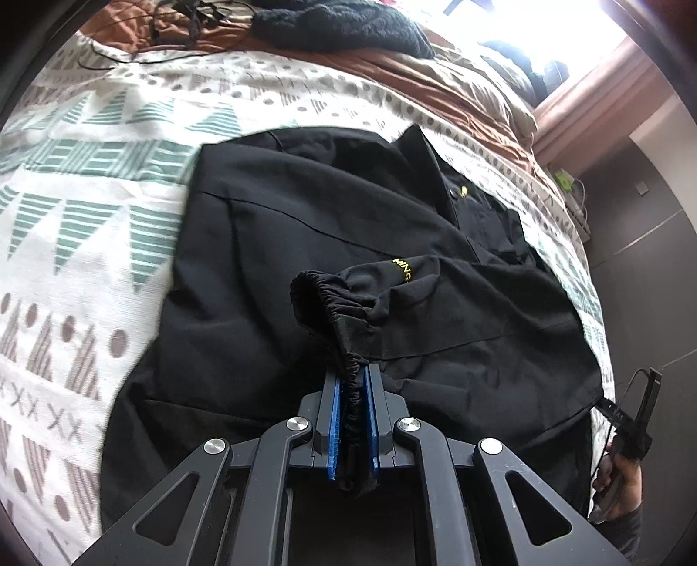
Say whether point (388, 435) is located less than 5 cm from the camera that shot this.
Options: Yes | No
No
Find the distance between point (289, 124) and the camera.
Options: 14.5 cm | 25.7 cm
25.7 cm
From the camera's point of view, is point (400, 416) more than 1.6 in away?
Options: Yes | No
Yes
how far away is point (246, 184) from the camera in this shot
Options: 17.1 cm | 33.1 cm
17.1 cm
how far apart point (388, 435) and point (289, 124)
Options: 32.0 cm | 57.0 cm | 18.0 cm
32.0 cm
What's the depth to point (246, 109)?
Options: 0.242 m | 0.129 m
0.242 m
